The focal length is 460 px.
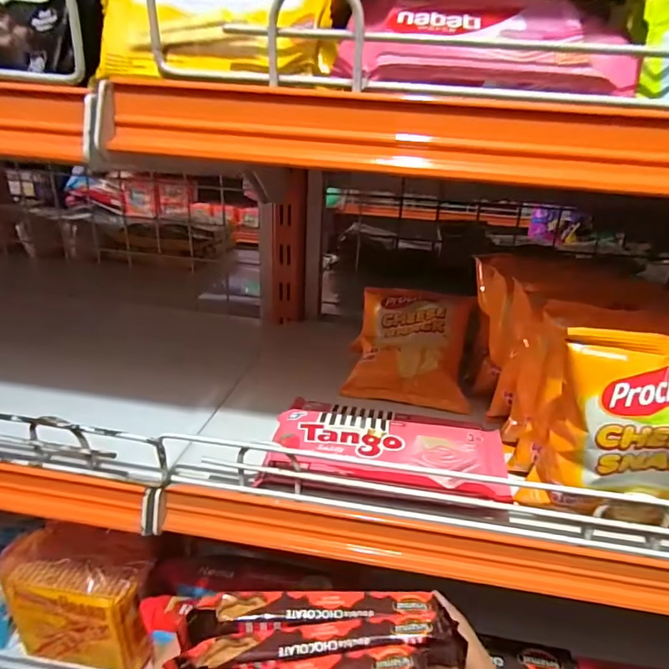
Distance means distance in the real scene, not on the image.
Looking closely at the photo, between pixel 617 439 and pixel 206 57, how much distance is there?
299mm

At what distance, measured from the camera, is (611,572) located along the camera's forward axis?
0.32m

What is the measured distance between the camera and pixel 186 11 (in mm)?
245

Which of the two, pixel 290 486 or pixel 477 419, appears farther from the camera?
pixel 477 419

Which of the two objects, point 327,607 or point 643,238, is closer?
point 327,607

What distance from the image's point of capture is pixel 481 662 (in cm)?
23.1

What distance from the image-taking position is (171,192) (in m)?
2.00

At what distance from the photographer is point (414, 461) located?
0.33 m

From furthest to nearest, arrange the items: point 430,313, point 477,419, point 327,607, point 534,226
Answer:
point 534,226 > point 430,313 > point 477,419 > point 327,607

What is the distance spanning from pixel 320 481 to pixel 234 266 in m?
0.79

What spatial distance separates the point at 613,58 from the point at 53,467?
1.382 feet

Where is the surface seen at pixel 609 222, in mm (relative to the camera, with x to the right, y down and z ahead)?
(1066, -428, 1779)

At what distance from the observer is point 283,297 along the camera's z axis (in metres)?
0.64

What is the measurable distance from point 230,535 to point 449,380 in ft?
0.78

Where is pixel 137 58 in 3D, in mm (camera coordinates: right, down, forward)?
(-100, -140, 245)

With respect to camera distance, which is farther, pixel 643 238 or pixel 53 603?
pixel 643 238

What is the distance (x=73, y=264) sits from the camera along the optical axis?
85.8cm

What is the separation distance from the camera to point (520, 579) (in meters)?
0.35

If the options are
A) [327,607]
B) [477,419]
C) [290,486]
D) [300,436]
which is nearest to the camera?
[327,607]

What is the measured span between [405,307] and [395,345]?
0.185 feet

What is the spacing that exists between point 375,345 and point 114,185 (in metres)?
2.08

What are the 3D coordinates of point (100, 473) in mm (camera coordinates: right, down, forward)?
(-169, 102, 339)

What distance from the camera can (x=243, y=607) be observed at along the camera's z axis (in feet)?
0.76
